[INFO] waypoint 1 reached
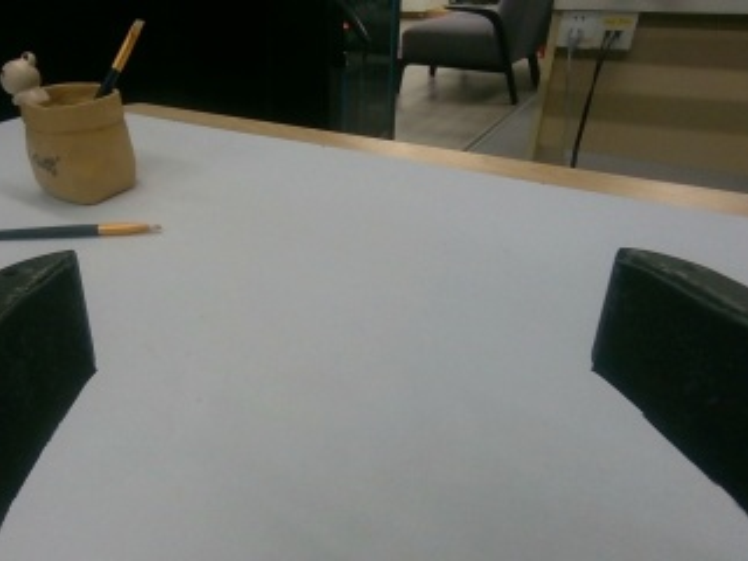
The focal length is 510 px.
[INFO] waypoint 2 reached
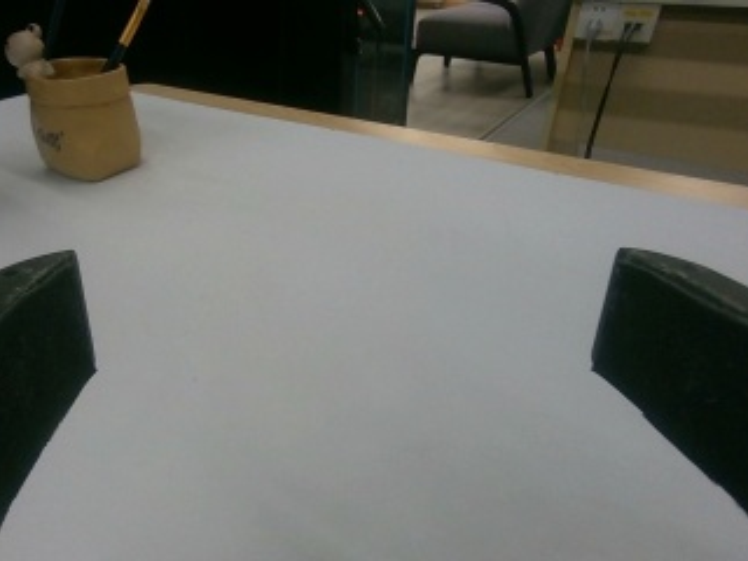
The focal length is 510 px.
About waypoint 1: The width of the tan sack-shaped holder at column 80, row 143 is 0.08 meters.
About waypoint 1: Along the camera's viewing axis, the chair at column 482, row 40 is 3.01 meters out.
